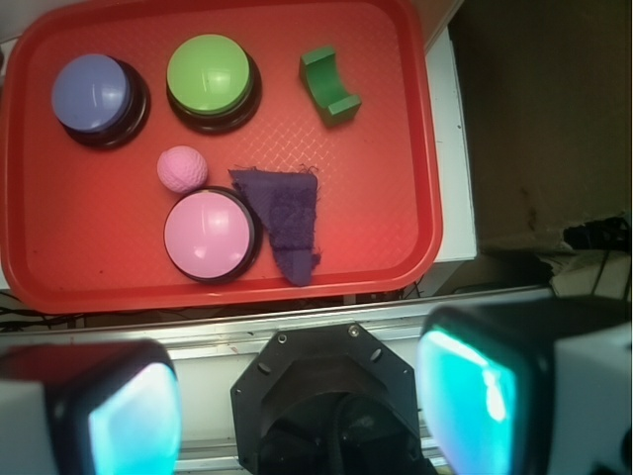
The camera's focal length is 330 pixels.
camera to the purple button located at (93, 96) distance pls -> Approx. 10.7in.
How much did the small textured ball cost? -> The photo doesn't show the ball's price, so I can't tell.
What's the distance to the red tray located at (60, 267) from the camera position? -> Approx. 11.7in.
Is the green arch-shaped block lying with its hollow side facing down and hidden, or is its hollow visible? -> Its hollow is visible
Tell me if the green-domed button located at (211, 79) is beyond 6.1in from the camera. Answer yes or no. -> Yes.
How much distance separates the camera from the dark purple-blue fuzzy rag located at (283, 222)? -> Approx. 11.3in.
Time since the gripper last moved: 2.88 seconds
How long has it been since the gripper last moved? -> 2.88 seconds
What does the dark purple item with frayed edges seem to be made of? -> It seems to be made of woven fabric.
